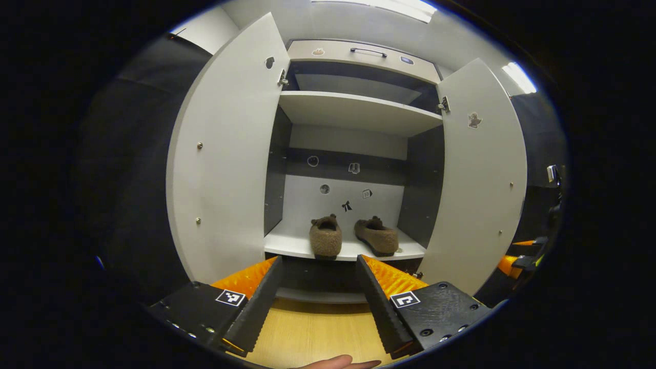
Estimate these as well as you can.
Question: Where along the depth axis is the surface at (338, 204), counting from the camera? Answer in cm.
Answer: around 66.5 centimetres

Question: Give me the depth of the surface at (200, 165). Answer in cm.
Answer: around 15.1 centimetres

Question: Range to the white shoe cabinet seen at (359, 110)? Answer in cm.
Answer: around 41.6 centimetres

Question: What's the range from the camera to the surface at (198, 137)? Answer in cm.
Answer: around 13.6 centimetres

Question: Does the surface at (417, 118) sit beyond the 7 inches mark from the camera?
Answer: yes

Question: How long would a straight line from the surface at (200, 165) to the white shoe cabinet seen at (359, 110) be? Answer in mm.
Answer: around 420 millimetres

